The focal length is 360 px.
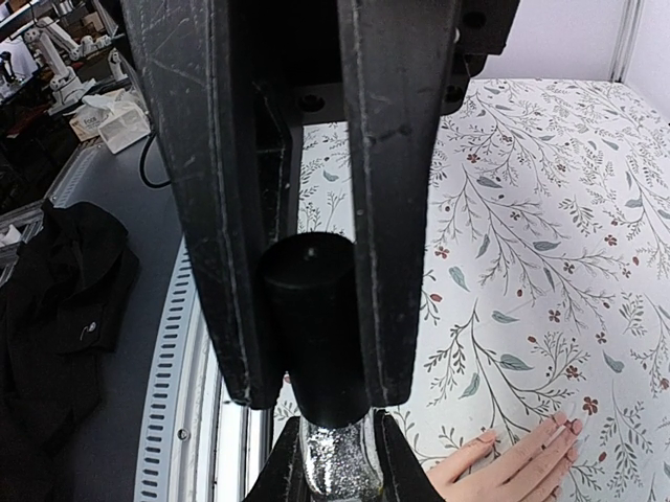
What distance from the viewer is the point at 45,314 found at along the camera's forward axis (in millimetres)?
352

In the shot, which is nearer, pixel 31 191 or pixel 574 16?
pixel 574 16

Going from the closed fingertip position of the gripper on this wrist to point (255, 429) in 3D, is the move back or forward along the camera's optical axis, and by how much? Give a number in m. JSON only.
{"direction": "forward", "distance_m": 0.181}

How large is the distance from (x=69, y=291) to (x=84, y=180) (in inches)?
12.83

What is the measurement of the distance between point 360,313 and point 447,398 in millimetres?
263

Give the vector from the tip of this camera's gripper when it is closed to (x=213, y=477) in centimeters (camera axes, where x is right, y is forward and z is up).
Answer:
(-10.7, 15.6, -14.3)

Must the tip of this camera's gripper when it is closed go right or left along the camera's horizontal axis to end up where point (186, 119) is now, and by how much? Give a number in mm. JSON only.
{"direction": "left", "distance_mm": 21}

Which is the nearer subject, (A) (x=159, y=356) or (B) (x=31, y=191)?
(A) (x=159, y=356)

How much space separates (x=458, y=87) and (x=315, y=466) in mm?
104

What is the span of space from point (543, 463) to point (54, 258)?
2.083 ft

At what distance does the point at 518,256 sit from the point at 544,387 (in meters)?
0.139

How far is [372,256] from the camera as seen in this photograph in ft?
0.147

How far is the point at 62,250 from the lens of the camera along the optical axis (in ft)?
1.430

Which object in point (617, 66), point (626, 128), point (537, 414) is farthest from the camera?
point (617, 66)

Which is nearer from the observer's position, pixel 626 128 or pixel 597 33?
pixel 626 128

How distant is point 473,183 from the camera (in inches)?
16.10

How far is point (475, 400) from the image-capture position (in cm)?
26.1

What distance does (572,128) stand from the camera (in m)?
0.455

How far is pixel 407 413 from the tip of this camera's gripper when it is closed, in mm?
199

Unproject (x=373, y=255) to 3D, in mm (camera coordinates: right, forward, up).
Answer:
(5, 45, -1)

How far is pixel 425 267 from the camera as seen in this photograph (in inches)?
13.73

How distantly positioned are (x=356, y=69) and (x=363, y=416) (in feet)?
0.200

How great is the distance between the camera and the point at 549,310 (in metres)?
0.295

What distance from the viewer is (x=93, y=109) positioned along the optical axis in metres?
0.652

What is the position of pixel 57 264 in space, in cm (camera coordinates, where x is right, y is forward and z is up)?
(-41.3, 41.6, -2.3)

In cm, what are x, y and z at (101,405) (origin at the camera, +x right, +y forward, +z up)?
(-25.1, 29.9, -16.7)

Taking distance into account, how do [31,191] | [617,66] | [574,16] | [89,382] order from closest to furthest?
[89,382] < [574,16] < [617,66] < [31,191]
